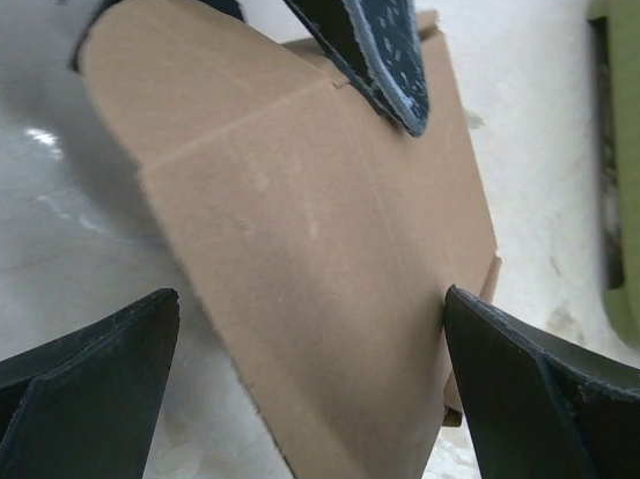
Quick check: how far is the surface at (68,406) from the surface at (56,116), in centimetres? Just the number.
15.9

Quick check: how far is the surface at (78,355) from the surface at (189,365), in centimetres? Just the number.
12.8

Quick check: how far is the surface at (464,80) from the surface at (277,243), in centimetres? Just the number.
27.6

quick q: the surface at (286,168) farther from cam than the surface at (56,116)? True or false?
false

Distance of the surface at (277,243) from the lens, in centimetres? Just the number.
9.3

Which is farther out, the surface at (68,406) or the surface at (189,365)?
surface at (189,365)

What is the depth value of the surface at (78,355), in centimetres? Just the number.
8.9

